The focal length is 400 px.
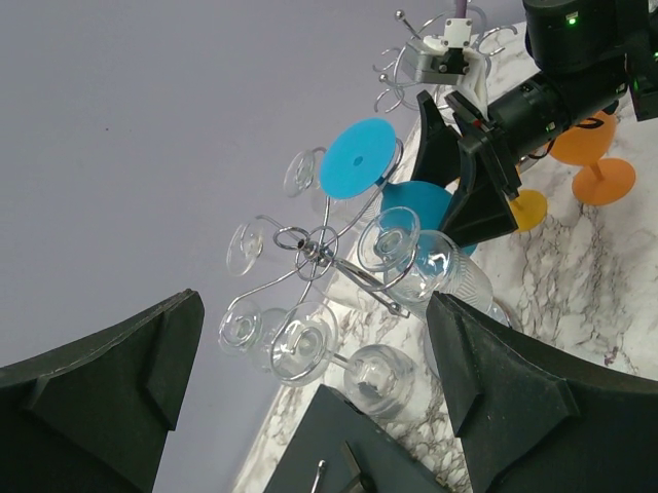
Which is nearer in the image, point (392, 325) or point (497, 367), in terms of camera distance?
point (497, 367)

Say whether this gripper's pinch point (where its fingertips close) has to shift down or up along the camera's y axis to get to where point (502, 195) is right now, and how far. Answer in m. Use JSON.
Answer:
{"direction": "up", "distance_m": 0.064}

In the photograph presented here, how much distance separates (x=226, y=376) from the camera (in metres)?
0.767

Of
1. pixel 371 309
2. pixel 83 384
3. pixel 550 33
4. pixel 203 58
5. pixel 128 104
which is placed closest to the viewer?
pixel 83 384

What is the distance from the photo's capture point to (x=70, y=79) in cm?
53.2

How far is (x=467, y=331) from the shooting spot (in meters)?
0.115

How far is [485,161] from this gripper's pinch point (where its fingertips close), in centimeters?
20.9

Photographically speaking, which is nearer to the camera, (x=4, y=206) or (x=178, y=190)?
(x=4, y=206)

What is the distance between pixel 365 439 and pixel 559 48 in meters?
0.530

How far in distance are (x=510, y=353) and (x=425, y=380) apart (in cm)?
56.0

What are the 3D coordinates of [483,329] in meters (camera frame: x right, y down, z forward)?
(0.039, 0.020, 0.104)

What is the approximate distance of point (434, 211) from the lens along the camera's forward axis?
1.262 ft

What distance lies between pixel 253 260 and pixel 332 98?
0.462m

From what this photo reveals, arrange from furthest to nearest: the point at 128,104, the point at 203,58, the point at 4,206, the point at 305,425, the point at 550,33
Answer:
the point at 305,425 > the point at 203,58 > the point at 128,104 > the point at 4,206 > the point at 550,33

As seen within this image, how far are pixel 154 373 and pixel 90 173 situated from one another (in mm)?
561

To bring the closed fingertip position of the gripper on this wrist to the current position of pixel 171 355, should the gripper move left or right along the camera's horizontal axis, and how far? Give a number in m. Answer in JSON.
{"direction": "left", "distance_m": 0.044}

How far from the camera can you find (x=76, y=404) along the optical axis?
0.261ft

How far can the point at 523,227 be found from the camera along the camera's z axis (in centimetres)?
60.3

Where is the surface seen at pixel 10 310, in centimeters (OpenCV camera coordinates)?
(-44.0, 8.1, 54.5)

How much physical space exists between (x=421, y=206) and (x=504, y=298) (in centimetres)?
27.8

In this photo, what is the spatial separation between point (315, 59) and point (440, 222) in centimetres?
51.5

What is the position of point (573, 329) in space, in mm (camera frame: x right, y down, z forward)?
(302, 97, 501)

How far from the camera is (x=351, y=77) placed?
79.4 cm

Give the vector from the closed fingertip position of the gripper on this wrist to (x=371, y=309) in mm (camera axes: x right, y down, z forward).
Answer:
(80, 89, 601)

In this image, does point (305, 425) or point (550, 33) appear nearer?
point (550, 33)

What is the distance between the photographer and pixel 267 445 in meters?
0.785

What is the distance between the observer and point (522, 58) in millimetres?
757
